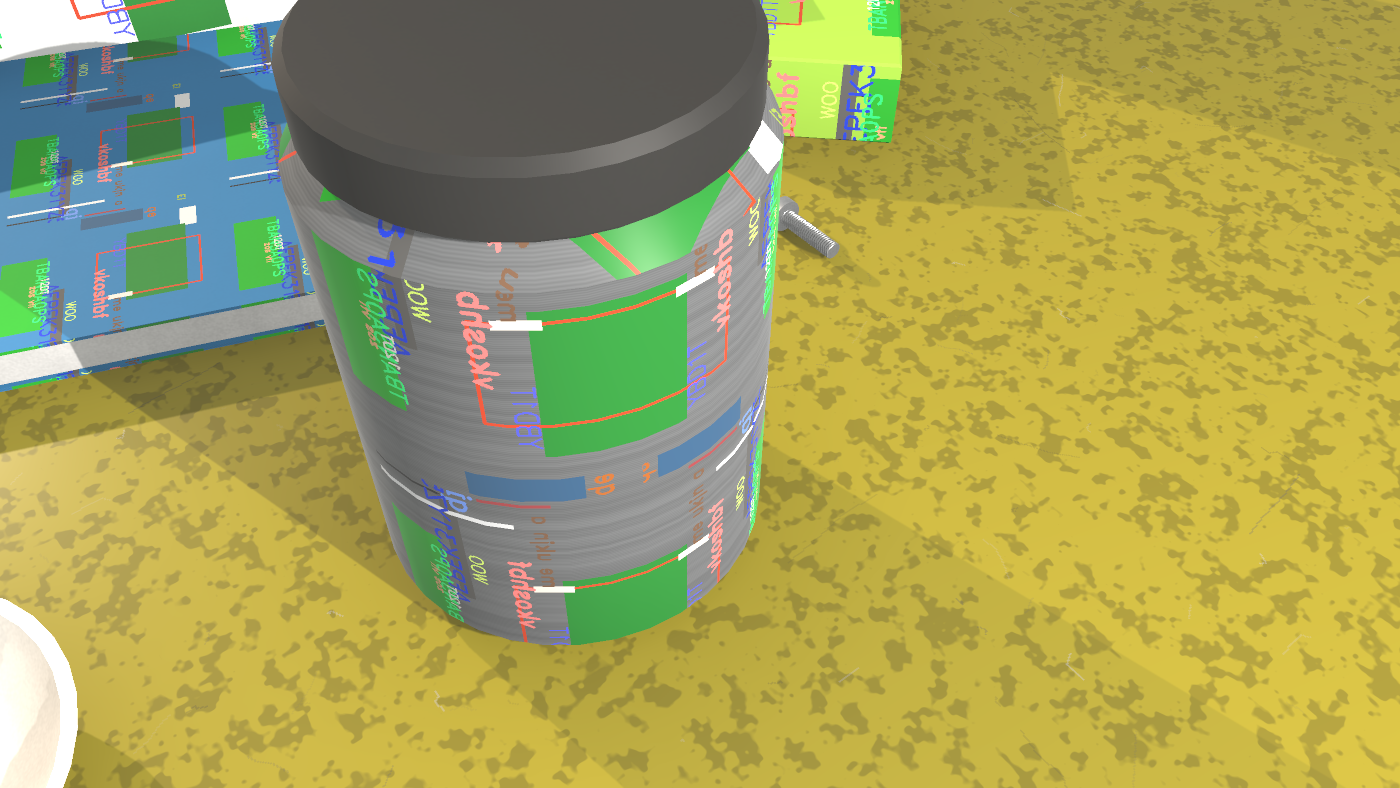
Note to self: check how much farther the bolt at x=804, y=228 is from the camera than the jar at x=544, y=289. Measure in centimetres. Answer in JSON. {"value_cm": 16.2}
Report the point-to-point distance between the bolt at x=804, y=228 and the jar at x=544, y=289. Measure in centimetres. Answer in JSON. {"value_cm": 17.3}
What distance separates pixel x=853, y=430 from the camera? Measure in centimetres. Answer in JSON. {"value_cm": 29.1}
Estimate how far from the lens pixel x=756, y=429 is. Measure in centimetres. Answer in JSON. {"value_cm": 23.7}
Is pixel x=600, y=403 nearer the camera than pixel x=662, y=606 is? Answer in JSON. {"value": true}
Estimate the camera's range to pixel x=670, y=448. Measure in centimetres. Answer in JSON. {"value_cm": 20.8}
